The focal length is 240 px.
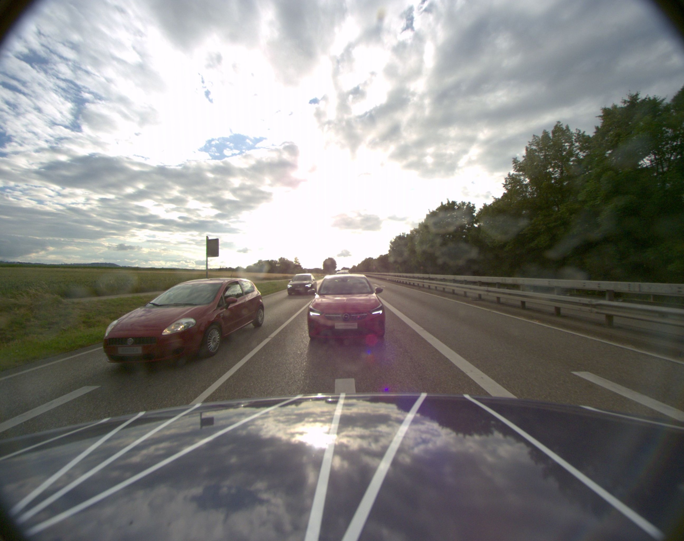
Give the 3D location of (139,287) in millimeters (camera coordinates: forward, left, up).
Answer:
(16884, 14299, -1008)

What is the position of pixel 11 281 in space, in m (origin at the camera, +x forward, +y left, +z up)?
(13.65, 18.86, -0.47)

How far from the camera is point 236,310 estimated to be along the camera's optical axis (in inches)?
221

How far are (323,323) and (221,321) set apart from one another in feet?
7.04

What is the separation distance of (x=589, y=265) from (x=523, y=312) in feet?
47.7

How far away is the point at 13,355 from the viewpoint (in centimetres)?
567

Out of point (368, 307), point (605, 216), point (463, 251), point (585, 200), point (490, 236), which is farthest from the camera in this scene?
point (463, 251)

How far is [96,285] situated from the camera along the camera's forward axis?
49.1 ft

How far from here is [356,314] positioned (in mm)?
4819

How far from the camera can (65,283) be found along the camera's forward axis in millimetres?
14489

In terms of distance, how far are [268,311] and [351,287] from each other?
5.68 m

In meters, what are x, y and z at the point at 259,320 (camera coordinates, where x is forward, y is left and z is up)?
(7.03, 2.45, -1.38)

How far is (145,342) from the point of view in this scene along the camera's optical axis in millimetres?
3725

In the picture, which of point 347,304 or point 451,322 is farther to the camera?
point 451,322

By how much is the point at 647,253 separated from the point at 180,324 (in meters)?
21.8

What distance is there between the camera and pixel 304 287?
650 inches

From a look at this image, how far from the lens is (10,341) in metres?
6.77

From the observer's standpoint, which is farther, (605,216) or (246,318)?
(605,216)

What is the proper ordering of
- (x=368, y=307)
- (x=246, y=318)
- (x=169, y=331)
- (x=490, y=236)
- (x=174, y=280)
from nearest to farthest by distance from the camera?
1. (x=169, y=331)
2. (x=368, y=307)
3. (x=246, y=318)
4. (x=174, y=280)
5. (x=490, y=236)

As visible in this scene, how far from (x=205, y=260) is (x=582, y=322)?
15785 millimetres

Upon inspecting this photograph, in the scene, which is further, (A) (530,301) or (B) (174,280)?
(B) (174,280)

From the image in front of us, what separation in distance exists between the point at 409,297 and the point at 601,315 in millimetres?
8912

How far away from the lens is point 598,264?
16.4 m
